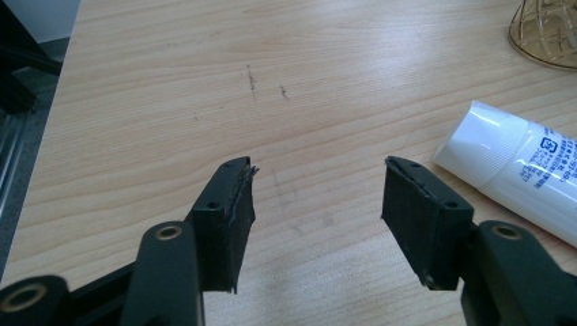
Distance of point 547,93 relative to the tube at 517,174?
10.9 cm
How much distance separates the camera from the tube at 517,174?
12.6 cm
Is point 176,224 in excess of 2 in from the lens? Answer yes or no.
yes
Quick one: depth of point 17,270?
15.1 cm
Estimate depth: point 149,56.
24.5 cm
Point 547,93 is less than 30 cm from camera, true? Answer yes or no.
yes
